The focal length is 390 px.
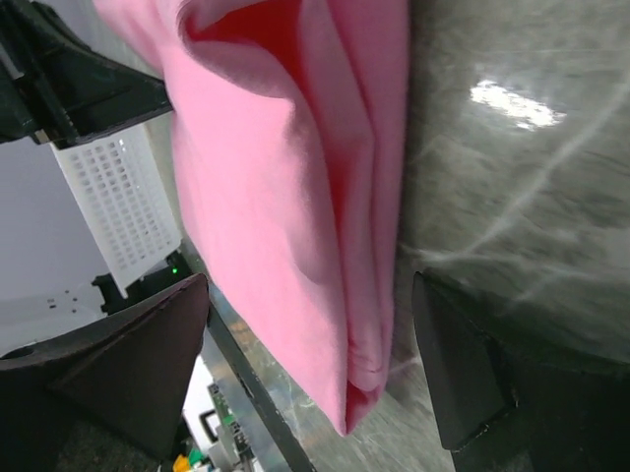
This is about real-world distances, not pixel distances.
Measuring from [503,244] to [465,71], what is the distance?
0.160 feet

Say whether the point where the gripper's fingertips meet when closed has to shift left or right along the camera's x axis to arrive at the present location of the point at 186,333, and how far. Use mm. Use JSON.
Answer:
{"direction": "left", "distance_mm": 38}

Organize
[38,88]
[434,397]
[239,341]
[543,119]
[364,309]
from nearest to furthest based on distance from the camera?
[543,119] → [434,397] → [364,309] → [38,88] → [239,341]

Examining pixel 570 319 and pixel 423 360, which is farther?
pixel 423 360

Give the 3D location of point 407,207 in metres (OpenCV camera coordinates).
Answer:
(0.030, -0.009, 0.139)

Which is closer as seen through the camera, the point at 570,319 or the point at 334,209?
the point at 570,319

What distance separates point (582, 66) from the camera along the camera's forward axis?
7.8 cm

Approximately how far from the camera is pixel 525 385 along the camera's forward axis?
65 millimetres

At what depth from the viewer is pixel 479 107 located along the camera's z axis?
10.0 cm

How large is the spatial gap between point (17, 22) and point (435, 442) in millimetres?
360

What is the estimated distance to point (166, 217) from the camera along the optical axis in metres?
0.553

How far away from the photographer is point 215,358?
782 millimetres

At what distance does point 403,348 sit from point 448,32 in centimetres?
13.1

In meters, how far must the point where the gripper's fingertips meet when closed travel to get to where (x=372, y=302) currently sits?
0.026

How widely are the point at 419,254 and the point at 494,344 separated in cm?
6.4

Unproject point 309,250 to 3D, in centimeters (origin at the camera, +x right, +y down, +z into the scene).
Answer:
(-0.4, 0.5, 13.1)

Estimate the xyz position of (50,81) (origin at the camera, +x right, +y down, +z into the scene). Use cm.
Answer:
(-19.1, -10.8, 26.9)

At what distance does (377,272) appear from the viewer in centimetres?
14.8

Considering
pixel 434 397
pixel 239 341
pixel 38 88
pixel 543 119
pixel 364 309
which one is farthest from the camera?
pixel 239 341

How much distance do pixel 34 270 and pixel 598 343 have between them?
986 millimetres

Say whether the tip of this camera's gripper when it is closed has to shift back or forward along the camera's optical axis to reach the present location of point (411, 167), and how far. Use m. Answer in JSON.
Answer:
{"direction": "back", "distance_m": 0.020}

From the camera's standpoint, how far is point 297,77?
0.341 ft

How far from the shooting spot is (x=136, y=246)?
0.527 metres

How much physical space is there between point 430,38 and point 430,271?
7.7 cm

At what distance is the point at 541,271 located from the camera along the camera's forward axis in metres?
0.103

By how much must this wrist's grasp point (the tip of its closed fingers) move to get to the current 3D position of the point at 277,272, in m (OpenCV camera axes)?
(-0.015, -0.001, 0.027)
